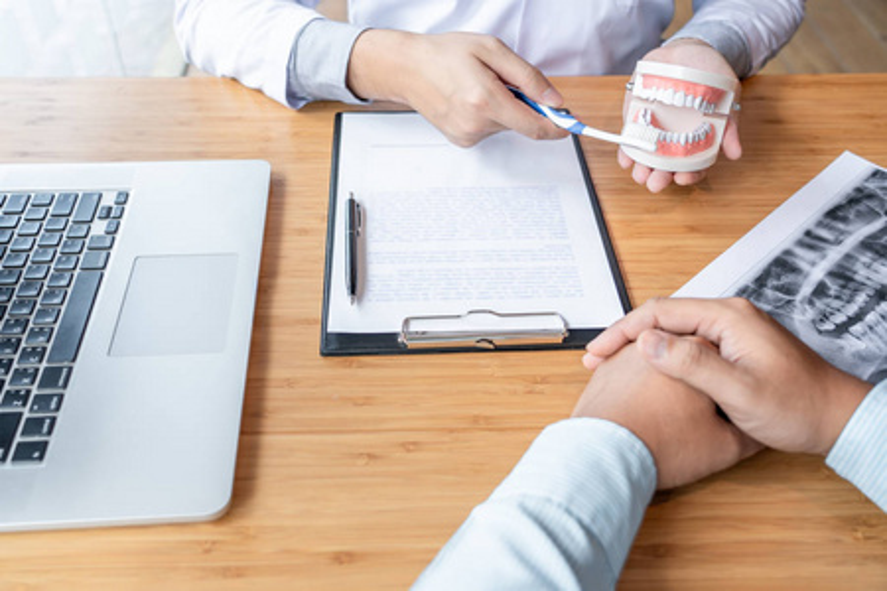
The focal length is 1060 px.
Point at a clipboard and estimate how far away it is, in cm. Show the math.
Location: (450, 320)
Edge pixels: (332, 209), (600, 331)
Span in the image = √((600 − 332)² + (331 − 209)²) = 294 px
Actual span ≈ 21.9 cm
Depth = focal length × actual span / span in the image = 1060 × 21.9 / 294 = 79.0 cm
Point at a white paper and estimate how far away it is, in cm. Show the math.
Location: (466, 227)
Edge pixels: (340, 203), (604, 259)
Span in the image = √((604 − 340)² + (259 − 203)²) = 270 px
Actual span ≈ 22.0 cm
Depth = focal length × actual span / span in the image = 1060 × 22.0 / 270 = 86.4 cm
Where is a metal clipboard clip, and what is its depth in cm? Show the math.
Location: (483, 329)
Edge pixels: (401, 331), (566, 328)
Span in the image = √((566 − 401)² + (331 − 328)²) = 165 px
Actual span ≈ 12.3 cm
Depth = focal length × actual span / span in the image = 1060 × 12.3 / 165 = 79.0 cm
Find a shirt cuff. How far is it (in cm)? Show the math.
Location: (590, 479)
Edge pixels: (533, 446), (645, 511)
Span in the image = √((645 − 533)² + (511 − 446)²) = 129 px
Actual span ≈ 8.4 cm
Depth = focal length × actual span / span in the image = 1060 × 8.4 / 129 = 69.0 cm
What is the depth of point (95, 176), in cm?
88.2
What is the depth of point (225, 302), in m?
0.796
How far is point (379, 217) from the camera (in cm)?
86.9
